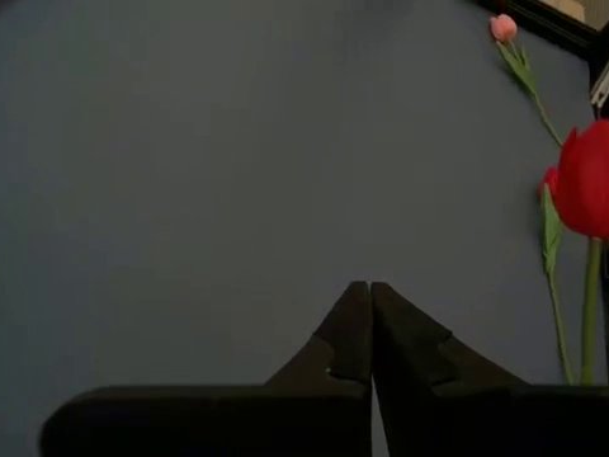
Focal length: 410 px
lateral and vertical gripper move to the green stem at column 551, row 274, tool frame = right 227 millimetres, down 143 millimetres
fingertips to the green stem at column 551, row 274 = 412 millimetres
